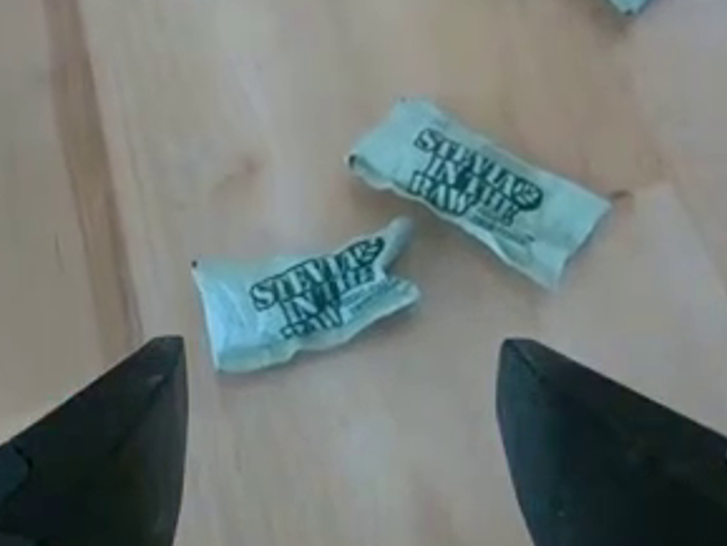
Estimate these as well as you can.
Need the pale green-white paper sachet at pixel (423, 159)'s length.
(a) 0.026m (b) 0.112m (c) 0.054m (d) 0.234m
(c)
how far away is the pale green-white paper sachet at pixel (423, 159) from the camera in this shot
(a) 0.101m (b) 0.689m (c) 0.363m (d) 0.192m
(d)
